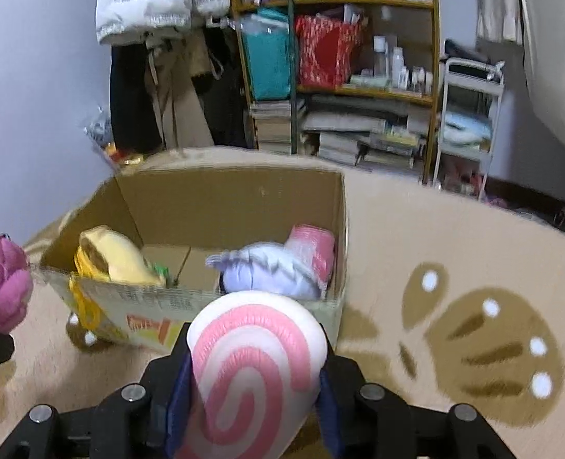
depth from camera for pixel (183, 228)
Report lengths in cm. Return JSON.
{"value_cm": 34.9}
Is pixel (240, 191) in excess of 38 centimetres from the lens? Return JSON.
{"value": false}
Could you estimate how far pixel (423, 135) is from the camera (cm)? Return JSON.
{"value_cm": 102.6}
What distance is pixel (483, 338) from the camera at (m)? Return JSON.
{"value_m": 0.251}
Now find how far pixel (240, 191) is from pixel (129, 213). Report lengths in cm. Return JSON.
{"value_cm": 14.2}
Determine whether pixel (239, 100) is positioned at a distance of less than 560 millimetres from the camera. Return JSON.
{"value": false}
